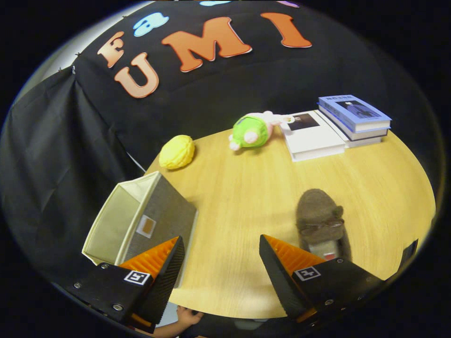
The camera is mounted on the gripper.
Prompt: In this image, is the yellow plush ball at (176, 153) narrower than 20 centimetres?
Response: Yes.

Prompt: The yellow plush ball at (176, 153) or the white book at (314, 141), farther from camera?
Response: The yellow plush ball.

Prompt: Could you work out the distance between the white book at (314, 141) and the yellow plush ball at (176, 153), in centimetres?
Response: About 48.1 centimetres.

